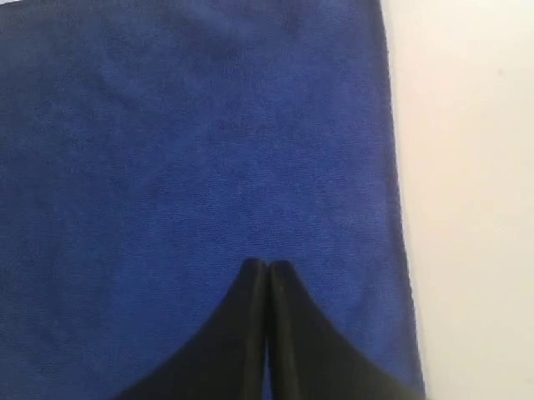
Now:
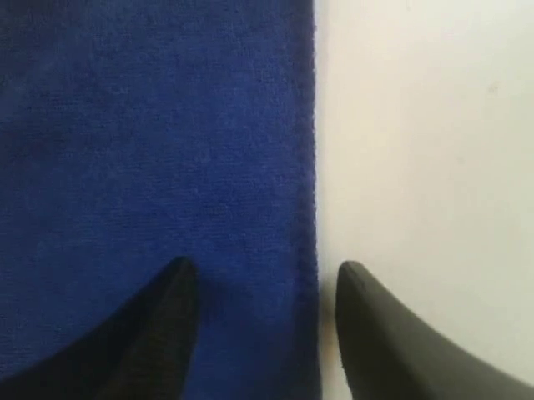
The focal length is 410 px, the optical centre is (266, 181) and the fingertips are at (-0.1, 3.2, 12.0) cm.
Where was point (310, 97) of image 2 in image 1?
[387, 92]
